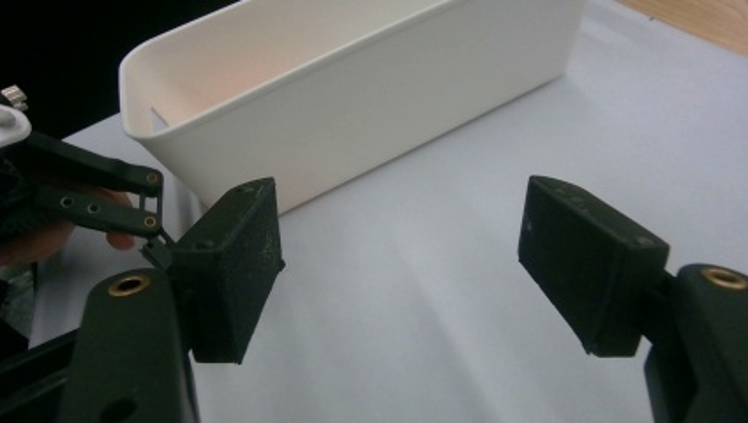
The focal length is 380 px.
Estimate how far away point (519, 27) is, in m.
0.223
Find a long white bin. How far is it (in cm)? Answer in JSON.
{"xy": [290, 90], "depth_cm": 18.7}
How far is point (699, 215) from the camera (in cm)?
19.8
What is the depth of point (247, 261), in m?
0.084
